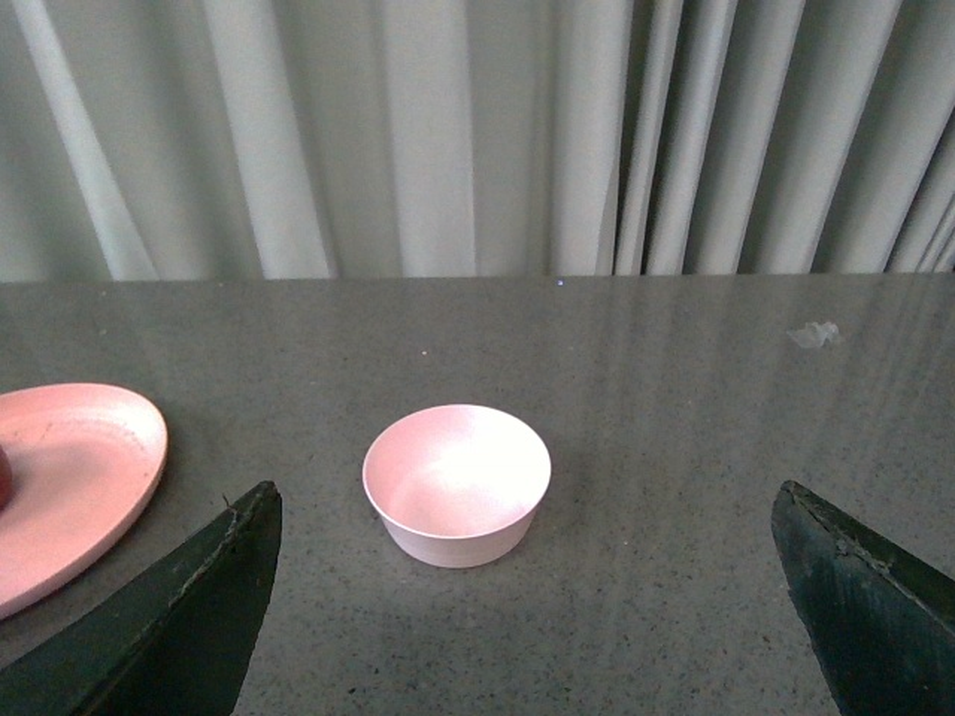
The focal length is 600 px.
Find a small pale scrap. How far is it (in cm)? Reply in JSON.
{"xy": [815, 334], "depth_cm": 61.2}
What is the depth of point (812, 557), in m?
0.09
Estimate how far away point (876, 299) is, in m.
0.68
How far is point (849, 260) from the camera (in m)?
0.72
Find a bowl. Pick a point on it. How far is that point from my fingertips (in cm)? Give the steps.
Where the fingertips would meet: pixel (524, 498), depth: about 10.0 cm
Bowl: pixel (457, 485), depth: about 43.0 cm
Ahead = object depth - fingertip depth = 43.0 - 10.0 = 33.0 cm
Right of the fingertips: about -2.3 cm
Down from the fingertips: about 6.5 cm
Total distance = sqrt(ahead^2 + right^2 + down^2) = sqrt(33.0^2 + (-2.3)^2 + 6.5^2) = 33.7 cm
